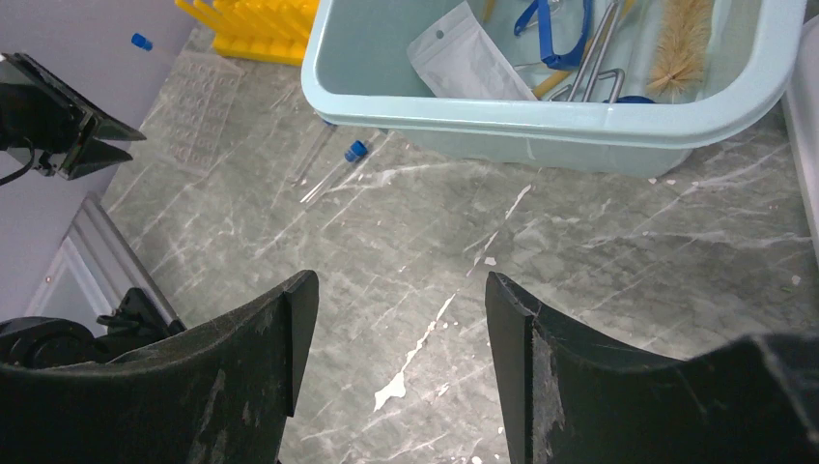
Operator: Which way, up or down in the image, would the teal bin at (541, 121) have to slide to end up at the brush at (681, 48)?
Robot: up
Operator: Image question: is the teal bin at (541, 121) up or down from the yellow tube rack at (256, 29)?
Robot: down
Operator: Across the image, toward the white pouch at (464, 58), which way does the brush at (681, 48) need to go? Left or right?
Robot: left
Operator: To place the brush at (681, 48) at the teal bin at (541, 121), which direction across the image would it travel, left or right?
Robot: left
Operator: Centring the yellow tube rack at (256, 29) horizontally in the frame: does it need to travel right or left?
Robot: right
